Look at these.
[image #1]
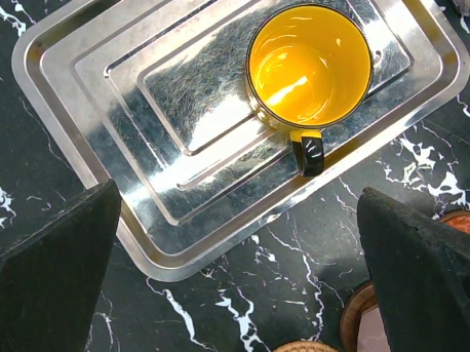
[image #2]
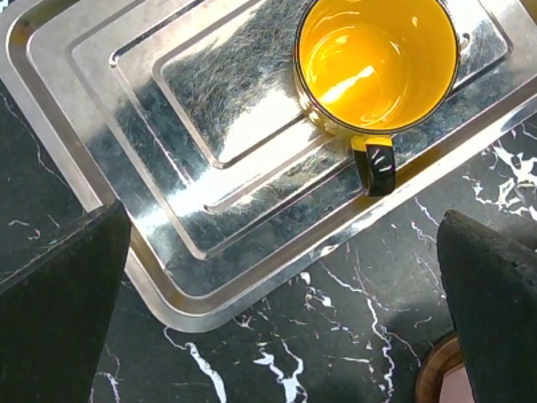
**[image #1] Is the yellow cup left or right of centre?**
right

